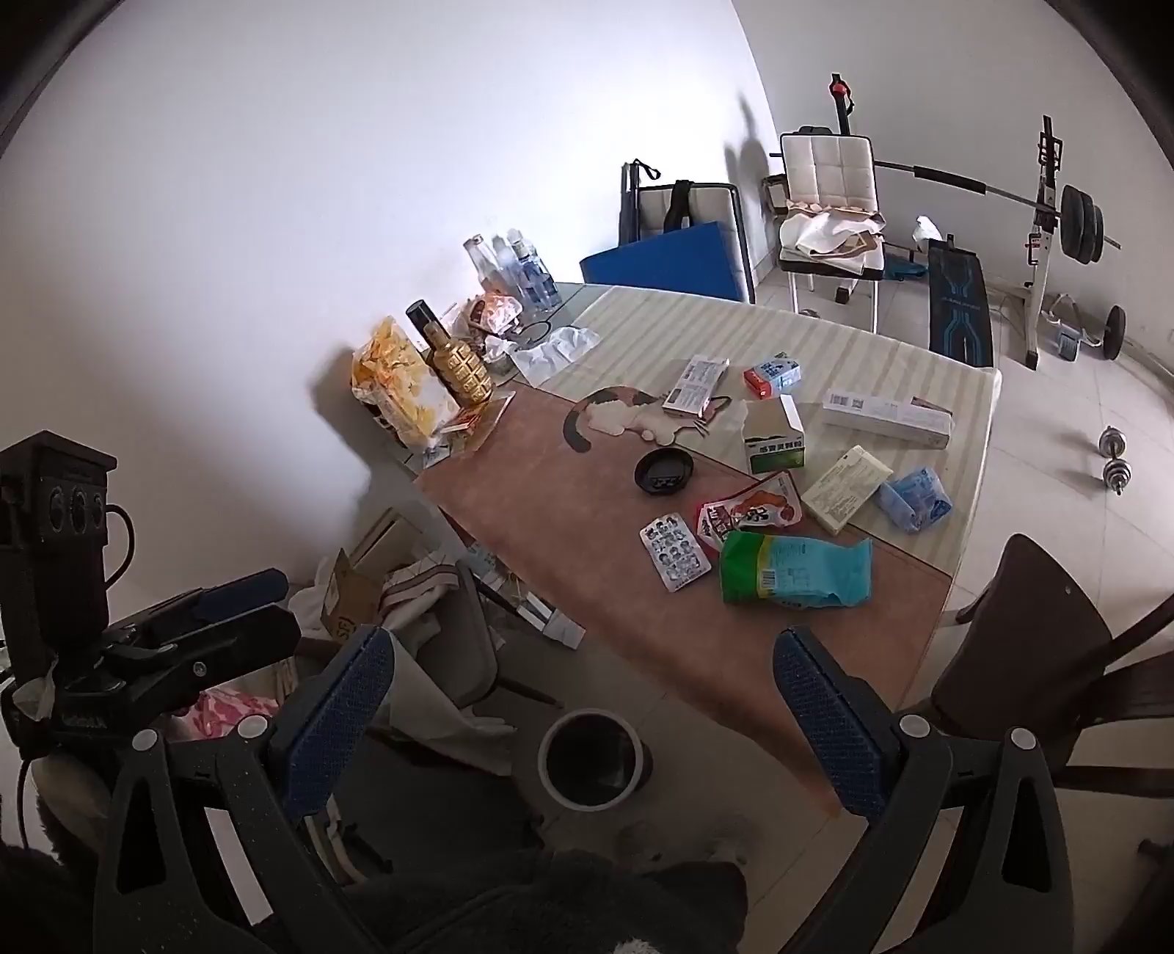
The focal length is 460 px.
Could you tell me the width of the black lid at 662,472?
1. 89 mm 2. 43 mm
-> 1
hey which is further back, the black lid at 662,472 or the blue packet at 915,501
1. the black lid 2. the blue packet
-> 1
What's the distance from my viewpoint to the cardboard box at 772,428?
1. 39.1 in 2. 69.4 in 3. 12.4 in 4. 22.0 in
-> 4
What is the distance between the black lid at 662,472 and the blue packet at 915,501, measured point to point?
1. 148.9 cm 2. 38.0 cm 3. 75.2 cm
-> 2
